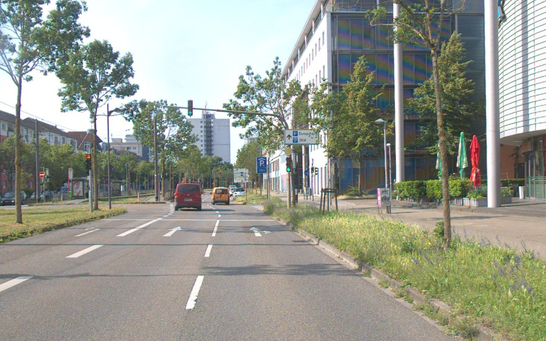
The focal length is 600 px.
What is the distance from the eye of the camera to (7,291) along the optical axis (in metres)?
9.16

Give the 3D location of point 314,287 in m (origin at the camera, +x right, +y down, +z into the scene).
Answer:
(0.66, 1.77, 9.48)

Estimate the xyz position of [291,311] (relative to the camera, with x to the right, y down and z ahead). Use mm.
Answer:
(241, 1693, 7530)

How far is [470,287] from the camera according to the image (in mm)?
7483

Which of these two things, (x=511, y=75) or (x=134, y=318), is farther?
(x=511, y=75)

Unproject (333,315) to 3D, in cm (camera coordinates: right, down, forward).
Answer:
(75, 172, 738)

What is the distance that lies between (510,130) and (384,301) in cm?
2558

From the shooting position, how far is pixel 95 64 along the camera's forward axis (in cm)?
3656

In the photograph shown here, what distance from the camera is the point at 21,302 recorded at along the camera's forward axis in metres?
8.26

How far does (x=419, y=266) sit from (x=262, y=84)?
2880 cm

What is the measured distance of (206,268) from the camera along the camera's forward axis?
1169cm

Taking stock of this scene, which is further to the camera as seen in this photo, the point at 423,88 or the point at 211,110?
the point at 423,88

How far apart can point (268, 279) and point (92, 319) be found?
3725mm

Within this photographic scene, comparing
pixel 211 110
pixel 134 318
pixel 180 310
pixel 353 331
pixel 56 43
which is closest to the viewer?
pixel 353 331

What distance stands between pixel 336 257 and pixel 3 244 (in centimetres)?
950

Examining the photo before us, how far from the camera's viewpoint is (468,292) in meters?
7.07

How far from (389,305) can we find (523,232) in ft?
36.0

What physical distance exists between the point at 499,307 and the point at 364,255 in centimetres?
559

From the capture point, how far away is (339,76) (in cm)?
6275

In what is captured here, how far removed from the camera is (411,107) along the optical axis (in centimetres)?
5995

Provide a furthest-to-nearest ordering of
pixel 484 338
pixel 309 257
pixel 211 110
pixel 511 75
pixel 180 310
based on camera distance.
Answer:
pixel 211 110 → pixel 511 75 → pixel 309 257 → pixel 180 310 → pixel 484 338

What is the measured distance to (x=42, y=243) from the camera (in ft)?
56.5

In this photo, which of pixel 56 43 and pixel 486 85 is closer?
pixel 56 43
